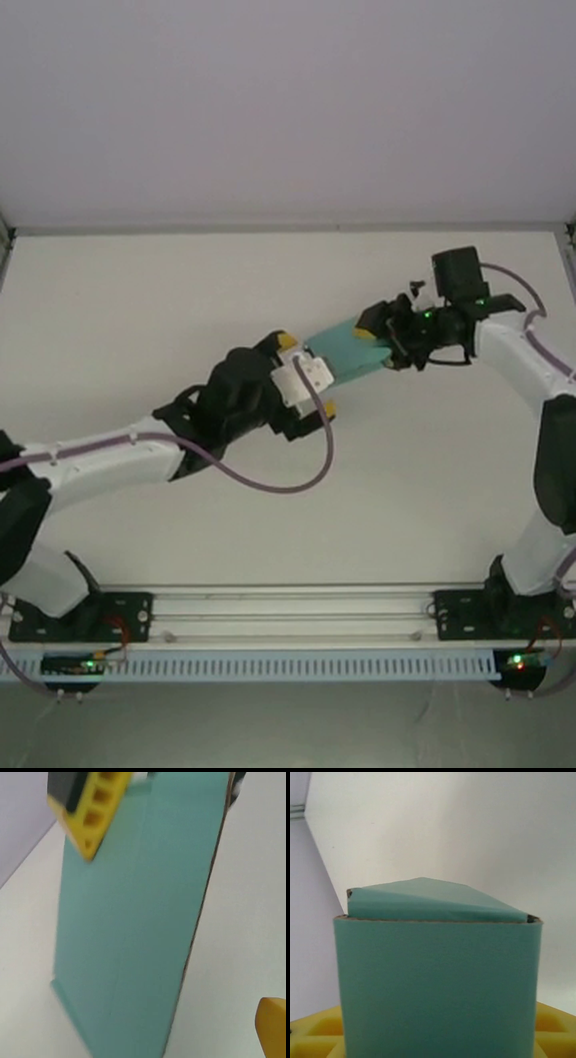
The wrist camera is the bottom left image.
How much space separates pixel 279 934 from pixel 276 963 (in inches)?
1.16

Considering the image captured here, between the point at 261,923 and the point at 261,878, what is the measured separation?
0.192 ft

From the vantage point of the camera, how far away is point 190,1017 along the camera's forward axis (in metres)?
0.240

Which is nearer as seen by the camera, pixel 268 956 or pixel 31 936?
pixel 268 956

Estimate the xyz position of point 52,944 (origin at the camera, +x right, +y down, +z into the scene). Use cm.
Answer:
(-12.1, 3.9, 34.3)

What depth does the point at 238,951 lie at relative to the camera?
0.261m

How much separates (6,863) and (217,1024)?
1.599 ft

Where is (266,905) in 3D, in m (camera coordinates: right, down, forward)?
(0.123, -0.010, 0.279)

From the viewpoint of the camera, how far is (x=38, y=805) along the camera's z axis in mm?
541

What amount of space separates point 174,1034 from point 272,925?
0.449ft

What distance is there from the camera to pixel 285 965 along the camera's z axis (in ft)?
0.788

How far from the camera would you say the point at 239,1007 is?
23.2cm

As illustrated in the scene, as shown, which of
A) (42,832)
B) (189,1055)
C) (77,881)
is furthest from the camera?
(42,832)

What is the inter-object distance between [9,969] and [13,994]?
0.136 ft

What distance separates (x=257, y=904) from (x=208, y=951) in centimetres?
7.0

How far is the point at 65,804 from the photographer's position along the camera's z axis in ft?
0.395

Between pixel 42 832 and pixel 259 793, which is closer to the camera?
pixel 259 793

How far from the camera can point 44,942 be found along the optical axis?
35.0 cm

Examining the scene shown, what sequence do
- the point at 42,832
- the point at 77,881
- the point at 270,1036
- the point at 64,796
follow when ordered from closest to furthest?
the point at 270,1036 → the point at 64,796 → the point at 77,881 → the point at 42,832

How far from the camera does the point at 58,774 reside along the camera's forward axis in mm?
120

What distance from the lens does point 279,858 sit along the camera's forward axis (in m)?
0.306

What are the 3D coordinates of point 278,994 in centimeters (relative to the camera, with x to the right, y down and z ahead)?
(11.0, 6.5, 23.0)

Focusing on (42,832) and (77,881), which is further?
(42,832)
